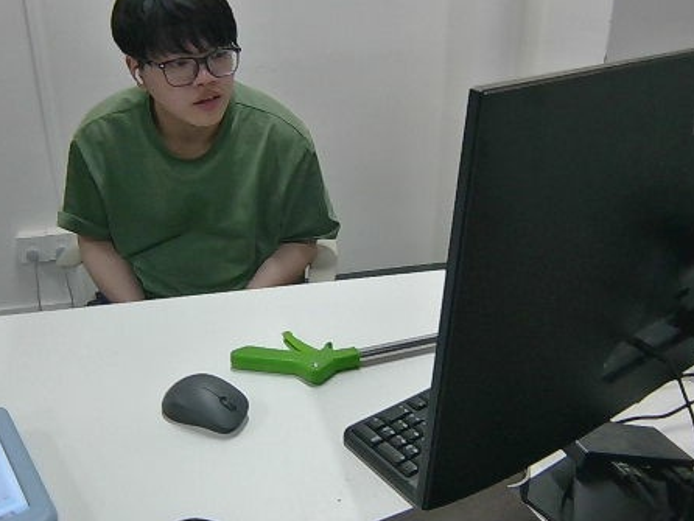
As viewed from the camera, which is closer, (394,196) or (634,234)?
(634,234)

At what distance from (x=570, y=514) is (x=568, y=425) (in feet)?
0.491

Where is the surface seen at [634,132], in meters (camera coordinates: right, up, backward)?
(0.190, 0.084, -0.478)

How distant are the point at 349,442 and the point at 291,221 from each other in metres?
0.680

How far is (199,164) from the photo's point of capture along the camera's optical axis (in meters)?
1.355

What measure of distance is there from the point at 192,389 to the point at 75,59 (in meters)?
1.558

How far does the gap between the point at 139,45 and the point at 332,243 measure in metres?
0.562

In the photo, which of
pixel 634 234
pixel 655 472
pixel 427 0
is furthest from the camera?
pixel 427 0

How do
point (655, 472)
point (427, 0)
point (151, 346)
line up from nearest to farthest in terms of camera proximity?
point (655, 472), point (151, 346), point (427, 0)

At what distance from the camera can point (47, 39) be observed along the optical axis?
2041mm

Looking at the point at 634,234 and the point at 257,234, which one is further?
the point at 257,234

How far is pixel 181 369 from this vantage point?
3.189 ft

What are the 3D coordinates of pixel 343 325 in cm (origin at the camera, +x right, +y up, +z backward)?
(-0.6, -9.5, -104.3)

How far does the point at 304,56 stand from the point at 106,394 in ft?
5.041

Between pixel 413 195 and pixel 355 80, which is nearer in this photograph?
pixel 355 80

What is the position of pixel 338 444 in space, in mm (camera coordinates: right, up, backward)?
(-10, -211, -833)

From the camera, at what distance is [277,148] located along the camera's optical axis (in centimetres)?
135.9

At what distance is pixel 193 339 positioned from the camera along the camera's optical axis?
102.9 cm

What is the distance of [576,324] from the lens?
540 mm

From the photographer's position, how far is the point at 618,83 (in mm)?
449

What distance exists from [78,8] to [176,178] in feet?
3.181

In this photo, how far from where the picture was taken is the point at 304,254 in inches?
57.67

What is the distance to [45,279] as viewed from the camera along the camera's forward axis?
2316mm
